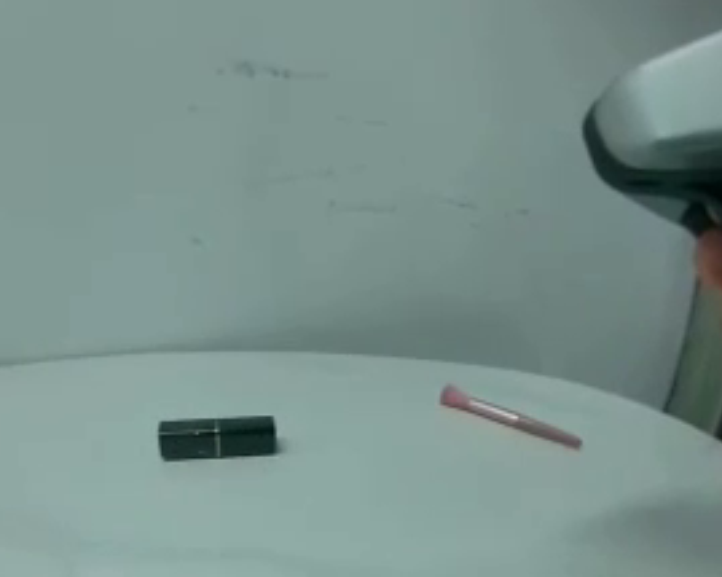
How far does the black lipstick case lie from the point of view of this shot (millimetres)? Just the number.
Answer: 218
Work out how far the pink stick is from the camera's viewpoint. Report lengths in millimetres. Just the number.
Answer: 318
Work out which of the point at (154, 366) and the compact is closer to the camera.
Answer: No compact in view
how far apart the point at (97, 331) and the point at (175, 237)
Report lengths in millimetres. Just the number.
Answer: 140
